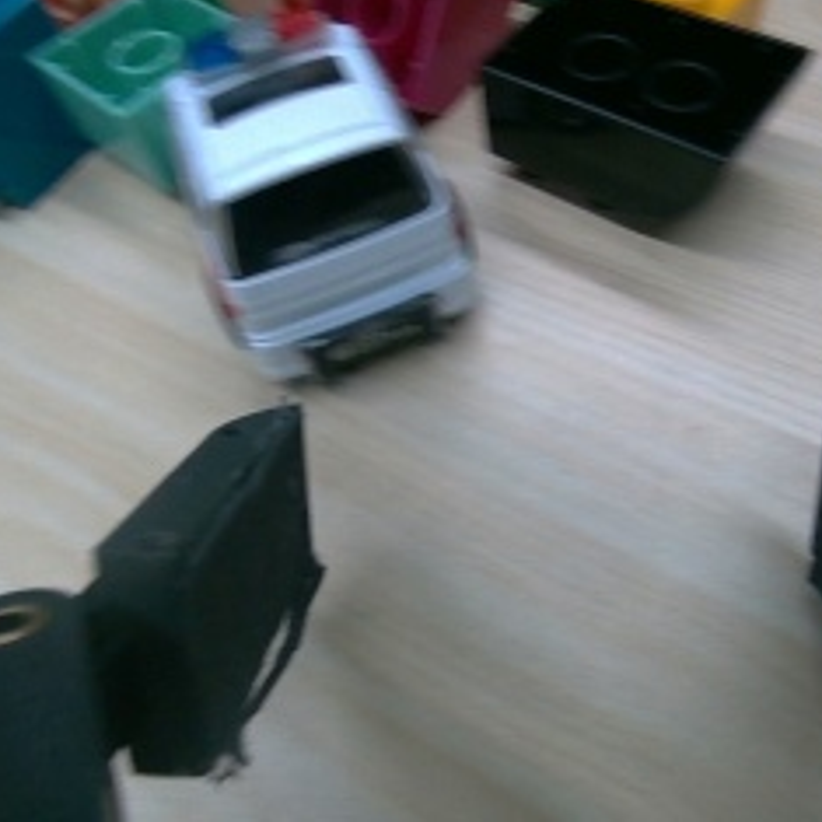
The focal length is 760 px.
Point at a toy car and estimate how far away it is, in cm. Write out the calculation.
Pixel: (323, 201)
Edges: (201, 232), (420, 147)
Apparent span = √((420 - 201)² + (232 - 147)²) = 235 px
Actual span ≈ 3.3 cm
Distance = focal length · actual span / apparent span = 760 · 3.3 / 235 = 10.7 cm
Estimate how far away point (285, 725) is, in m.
0.101
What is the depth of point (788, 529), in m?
0.109
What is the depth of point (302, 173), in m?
0.103
